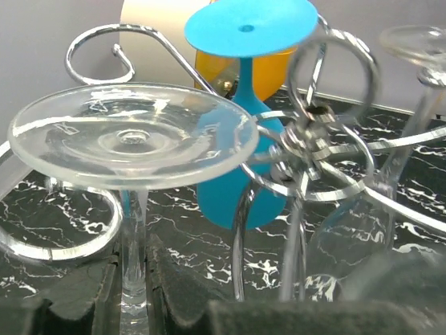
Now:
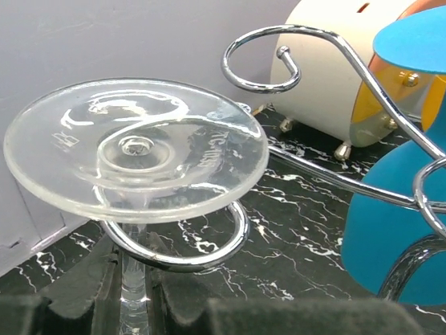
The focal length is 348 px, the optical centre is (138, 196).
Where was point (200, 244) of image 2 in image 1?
[88, 227]
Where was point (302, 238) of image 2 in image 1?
[176, 199]
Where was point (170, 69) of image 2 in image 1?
[21, 59]
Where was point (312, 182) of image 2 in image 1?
hidden
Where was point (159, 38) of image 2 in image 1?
[2, 27]
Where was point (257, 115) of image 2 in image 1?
hidden
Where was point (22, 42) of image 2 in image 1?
out of view
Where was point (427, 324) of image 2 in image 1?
[276, 244]
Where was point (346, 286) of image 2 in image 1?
[217, 231]
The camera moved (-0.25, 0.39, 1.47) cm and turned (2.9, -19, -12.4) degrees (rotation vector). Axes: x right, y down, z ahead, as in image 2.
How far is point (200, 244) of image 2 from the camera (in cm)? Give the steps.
Match in image 1: (88, 227)
Lens distortion: small
Corrected for the turn = (88, 227) rotated by (-2.9, 19, 12.4) degrees = (196, 246)
Shift in x = 196 − 200 = -4 px, too small to triangulate
Estimated depth ≈ 51.3 cm
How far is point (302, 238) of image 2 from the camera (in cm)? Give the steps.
Match in image 1: (176, 199)
Lens distortion: small
Corrected for the turn = (176, 199) rotated by (-2.9, 19, 12.4) degrees = (297, 240)
Shift in x = 297 − 302 = -5 px, too small to triangulate
Estimated depth ≈ 49.9 cm
